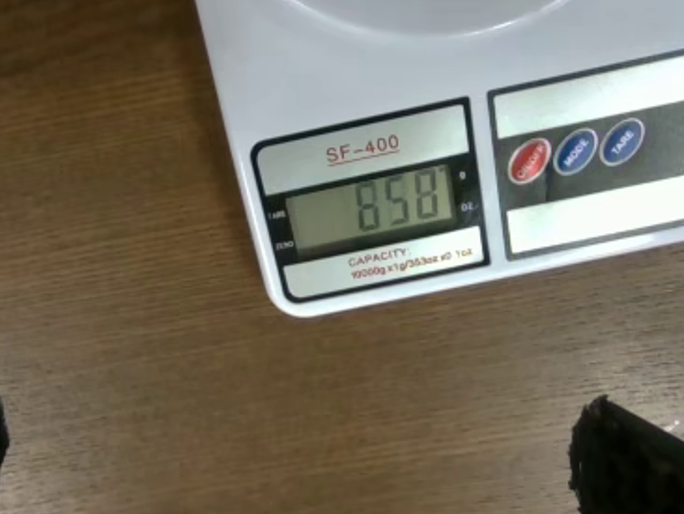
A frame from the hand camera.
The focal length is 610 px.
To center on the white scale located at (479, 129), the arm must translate right.
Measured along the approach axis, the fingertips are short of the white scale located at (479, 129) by 0.11m.
